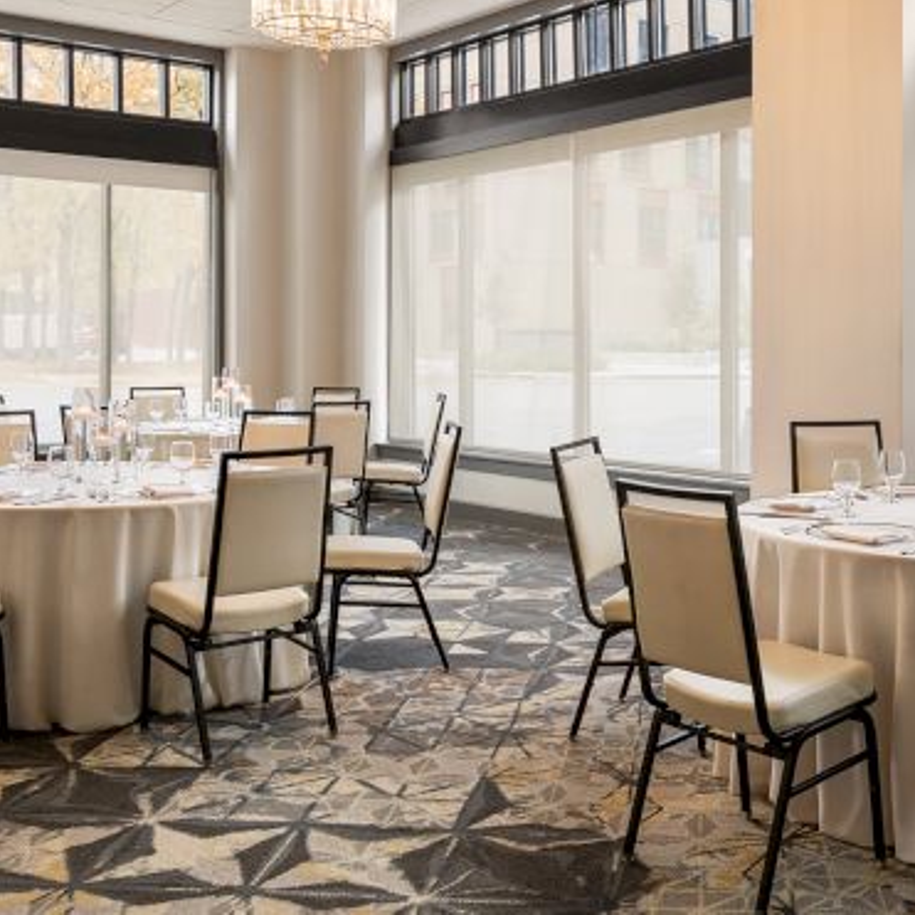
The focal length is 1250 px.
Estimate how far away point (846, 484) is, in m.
4.008
